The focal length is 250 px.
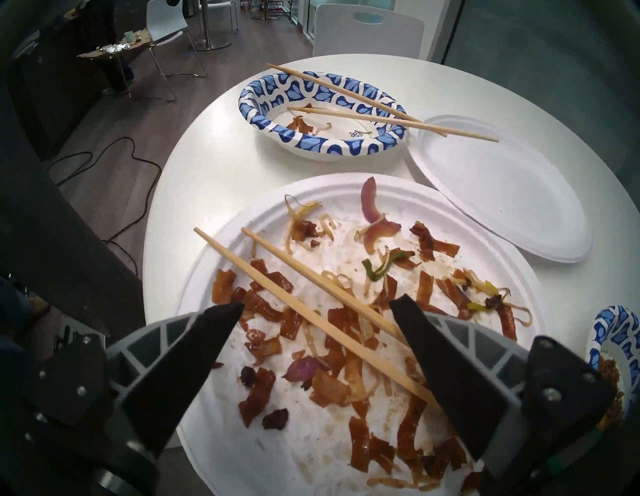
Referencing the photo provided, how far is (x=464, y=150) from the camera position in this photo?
298mm

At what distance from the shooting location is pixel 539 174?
297 mm

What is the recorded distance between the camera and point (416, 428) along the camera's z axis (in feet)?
0.404

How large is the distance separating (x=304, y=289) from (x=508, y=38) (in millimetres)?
1127

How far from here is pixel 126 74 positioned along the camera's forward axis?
1902 millimetres

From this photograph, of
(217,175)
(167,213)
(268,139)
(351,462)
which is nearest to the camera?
(351,462)

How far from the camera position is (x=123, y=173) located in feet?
4.241

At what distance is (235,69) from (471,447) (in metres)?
2.972

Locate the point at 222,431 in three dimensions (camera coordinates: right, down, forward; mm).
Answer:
(-47, 94, 106)

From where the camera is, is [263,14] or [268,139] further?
[263,14]

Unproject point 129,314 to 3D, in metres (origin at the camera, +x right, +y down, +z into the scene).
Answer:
(-0.315, 0.122, 0.367)

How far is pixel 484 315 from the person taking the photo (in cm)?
16.8

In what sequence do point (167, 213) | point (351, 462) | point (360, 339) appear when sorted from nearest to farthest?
1. point (351, 462)
2. point (360, 339)
3. point (167, 213)

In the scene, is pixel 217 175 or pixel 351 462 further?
pixel 217 175

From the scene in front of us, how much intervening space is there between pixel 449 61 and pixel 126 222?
1714 millimetres

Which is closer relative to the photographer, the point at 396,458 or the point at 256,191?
the point at 396,458

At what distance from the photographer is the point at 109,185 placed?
1.236 metres

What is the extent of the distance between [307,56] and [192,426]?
3.376 metres

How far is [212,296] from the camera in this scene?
0.493 ft

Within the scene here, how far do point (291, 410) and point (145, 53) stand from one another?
164.30 inches

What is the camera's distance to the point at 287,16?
3.860 meters

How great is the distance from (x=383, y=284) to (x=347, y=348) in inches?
2.15

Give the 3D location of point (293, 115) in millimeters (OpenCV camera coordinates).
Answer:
(-30, -161, 301)
